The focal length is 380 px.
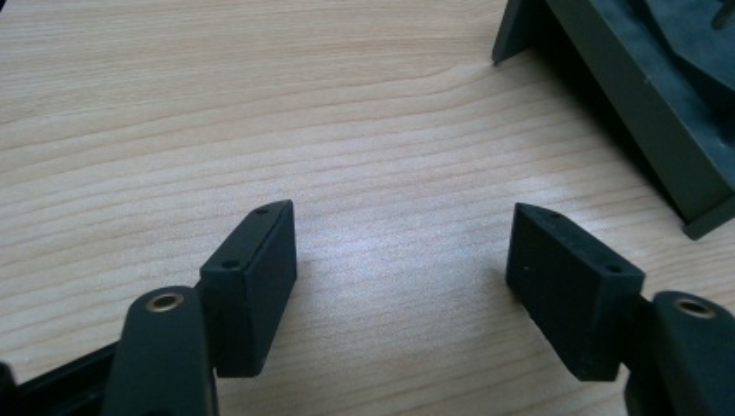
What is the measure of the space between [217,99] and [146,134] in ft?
0.093

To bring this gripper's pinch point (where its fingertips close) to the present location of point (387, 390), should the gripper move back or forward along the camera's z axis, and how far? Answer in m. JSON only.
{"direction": "back", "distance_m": 0.017}

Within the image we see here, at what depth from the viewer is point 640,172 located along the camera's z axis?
0.129m

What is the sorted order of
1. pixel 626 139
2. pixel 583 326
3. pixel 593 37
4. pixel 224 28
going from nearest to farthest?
1. pixel 583 326
2. pixel 593 37
3. pixel 626 139
4. pixel 224 28

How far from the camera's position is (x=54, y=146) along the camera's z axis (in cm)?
13.3

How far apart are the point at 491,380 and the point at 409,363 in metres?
0.021

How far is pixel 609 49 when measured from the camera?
0.373ft

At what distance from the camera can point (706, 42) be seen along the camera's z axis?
0.359 feet

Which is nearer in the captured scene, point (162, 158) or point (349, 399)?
point (349, 399)

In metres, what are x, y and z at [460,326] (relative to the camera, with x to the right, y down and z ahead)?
(0.026, 0.033, 0.104)

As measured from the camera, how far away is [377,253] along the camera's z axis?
0.114m

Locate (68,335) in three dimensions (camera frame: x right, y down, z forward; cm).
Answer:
(-8.2, 3.5, 10.2)

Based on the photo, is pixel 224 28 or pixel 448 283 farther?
pixel 224 28

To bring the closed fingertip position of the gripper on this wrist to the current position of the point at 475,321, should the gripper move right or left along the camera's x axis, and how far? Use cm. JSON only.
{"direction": "right", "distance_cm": 2.1}

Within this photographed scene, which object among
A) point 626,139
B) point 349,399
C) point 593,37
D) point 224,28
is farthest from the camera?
point 224,28

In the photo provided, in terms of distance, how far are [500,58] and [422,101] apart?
0.128 feet

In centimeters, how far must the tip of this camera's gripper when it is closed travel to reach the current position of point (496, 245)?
3.1

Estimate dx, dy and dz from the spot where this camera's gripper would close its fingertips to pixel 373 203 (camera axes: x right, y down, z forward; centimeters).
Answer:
(-0.8, -0.9, 0.9)

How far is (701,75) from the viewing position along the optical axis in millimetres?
108

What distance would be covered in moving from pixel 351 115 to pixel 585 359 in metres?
0.106

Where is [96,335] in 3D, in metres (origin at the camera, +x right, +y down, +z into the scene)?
(-0.074, 0.035, 0.102)

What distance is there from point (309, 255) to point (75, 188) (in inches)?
3.27

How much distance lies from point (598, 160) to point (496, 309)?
0.069m

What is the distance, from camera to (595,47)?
0.384ft

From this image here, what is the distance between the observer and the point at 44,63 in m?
0.153

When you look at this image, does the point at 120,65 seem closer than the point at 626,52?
No

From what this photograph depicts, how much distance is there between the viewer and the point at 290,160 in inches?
5.14
